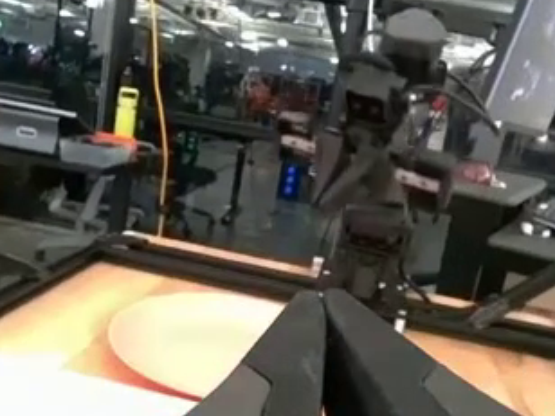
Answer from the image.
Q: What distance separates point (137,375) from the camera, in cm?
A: 51.5 centimeters.
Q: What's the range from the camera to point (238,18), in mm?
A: 3324 millimeters.
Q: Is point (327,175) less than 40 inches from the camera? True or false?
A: True.
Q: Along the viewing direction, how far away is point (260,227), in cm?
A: 348.8 centimeters.
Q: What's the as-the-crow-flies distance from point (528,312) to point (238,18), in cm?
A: 282.1 centimeters.
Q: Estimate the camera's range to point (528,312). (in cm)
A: 85.3 centimeters.
